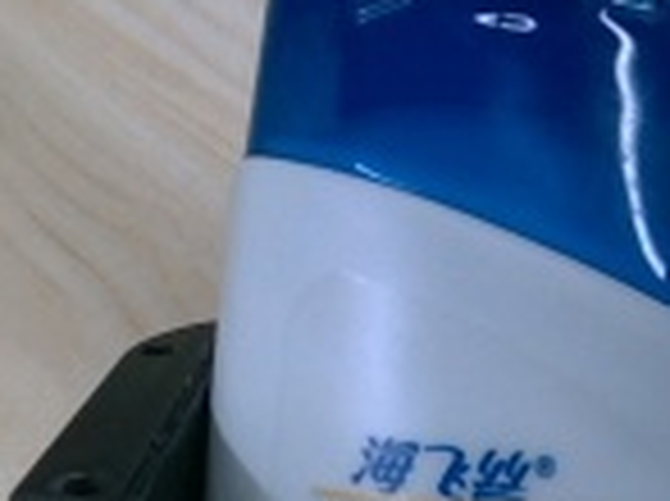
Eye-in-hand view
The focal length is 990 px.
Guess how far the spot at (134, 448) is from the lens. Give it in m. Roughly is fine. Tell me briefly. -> About 0.08m.
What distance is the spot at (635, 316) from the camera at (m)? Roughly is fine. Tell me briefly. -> Estimated at 0.07m.
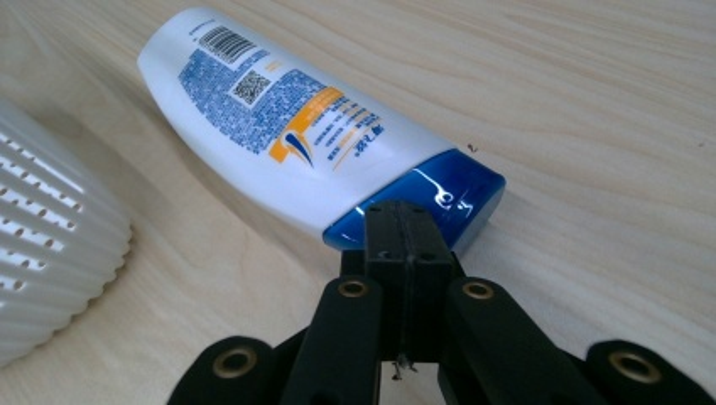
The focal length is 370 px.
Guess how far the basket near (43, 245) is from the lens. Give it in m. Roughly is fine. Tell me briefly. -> About 0.12m.
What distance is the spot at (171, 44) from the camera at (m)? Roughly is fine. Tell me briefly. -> Estimated at 0.16m.
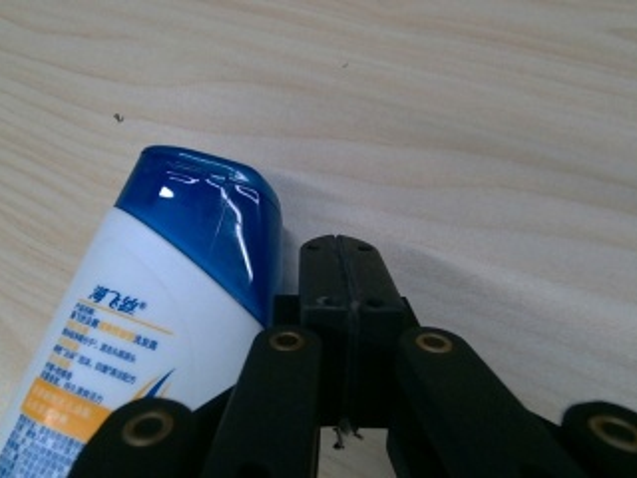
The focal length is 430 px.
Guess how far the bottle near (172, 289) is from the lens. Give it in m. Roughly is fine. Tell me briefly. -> About 0.10m.
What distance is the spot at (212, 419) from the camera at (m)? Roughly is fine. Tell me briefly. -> Estimated at 0.06m.
